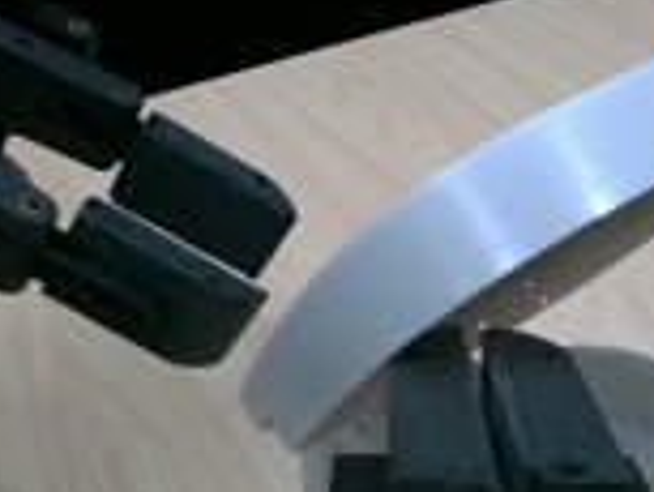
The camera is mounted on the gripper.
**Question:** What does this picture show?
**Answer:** Two black robot grippers are near a curved, shiny silvery-white object over a light wood-grain surface.

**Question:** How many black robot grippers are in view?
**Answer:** Two grippers

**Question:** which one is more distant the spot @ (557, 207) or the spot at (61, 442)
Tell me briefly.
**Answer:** I think the spot at (61, 442).

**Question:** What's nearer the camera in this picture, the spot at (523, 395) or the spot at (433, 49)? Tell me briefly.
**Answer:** The spot at (523, 395) is in front.

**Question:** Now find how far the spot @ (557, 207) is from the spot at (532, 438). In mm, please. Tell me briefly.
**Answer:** About 24 millimeters.

